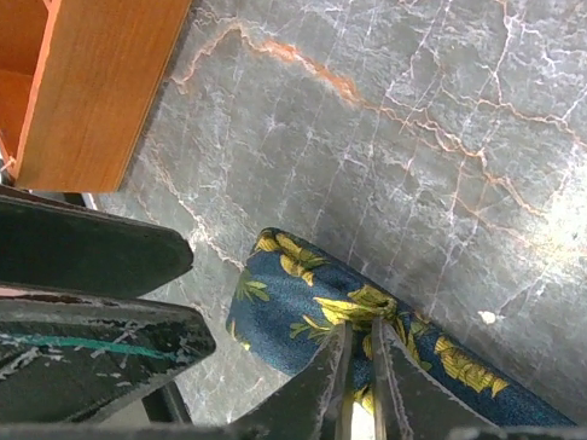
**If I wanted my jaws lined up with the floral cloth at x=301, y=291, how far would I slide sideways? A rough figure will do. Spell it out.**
left eighteen millimetres

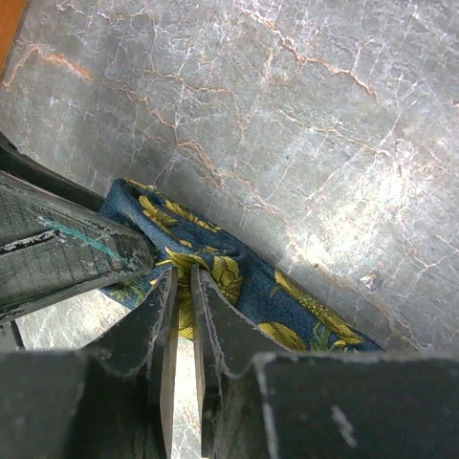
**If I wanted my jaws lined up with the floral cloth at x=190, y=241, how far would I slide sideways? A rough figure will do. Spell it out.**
right two millimetres

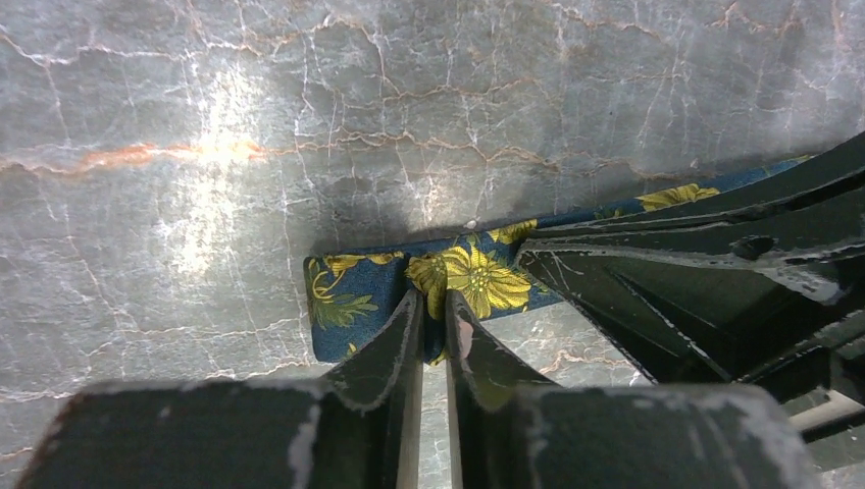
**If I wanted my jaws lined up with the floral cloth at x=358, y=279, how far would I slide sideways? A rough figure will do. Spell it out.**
left twenty-seven millimetres

